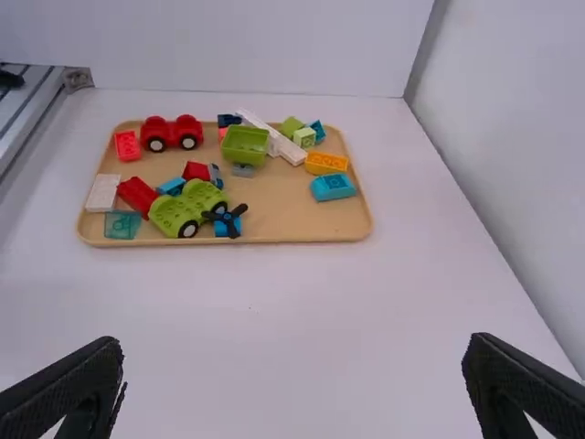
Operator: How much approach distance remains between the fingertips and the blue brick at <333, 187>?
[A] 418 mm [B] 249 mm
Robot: A
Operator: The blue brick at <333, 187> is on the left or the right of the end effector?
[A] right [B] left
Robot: A
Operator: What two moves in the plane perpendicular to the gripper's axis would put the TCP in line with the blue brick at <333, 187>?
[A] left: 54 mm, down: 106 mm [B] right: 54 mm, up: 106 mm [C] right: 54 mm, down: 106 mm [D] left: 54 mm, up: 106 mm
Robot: C
